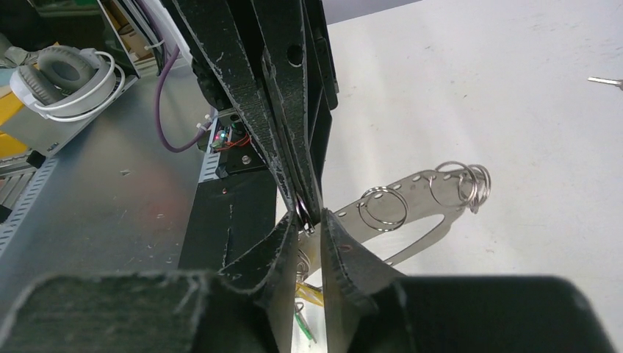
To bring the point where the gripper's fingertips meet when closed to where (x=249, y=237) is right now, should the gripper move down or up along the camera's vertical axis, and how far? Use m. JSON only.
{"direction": "down", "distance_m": 0.053}

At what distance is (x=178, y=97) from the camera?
63.4cm

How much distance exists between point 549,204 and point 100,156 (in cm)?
68.9

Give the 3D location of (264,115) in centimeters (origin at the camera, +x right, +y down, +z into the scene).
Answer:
(-2.2, -3.0, 14.8)

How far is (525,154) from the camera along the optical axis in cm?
36.1

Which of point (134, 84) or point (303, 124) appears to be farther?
point (134, 84)

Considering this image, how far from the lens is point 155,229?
44.0cm

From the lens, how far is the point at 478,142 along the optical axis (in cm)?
38.8

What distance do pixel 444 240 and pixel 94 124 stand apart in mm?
701

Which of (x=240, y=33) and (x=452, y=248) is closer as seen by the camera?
(x=240, y=33)

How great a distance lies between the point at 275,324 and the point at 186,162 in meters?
0.49

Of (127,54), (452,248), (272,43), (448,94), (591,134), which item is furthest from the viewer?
(127,54)

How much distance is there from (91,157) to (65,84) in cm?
24.8

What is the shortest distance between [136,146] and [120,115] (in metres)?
0.14

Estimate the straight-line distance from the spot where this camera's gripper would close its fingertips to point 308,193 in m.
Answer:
0.01

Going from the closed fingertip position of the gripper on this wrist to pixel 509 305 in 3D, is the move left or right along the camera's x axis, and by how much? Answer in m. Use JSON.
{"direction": "right", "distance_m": 0.021}

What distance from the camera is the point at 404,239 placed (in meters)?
0.34

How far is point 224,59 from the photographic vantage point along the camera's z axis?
14.2cm

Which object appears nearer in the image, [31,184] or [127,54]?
[31,184]

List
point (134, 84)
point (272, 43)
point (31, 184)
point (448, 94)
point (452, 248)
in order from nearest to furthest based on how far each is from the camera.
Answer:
1. point (272, 43)
2. point (452, 248)
3. point (448, 94)
4. point (31, 184)
5. point (134, 84)

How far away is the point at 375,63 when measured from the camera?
0.53 m

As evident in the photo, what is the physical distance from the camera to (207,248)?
396 mm

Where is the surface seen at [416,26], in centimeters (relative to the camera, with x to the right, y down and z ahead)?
(18.8, -27.5, 56.6)

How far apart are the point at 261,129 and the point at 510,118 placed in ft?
1.22

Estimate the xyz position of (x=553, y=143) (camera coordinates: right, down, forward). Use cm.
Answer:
(27.8, -4.2, 36.1)

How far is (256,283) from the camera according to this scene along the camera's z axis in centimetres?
7.0

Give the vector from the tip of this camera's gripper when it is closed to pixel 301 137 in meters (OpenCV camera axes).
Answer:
(-0.004, -0.038, 0.003)
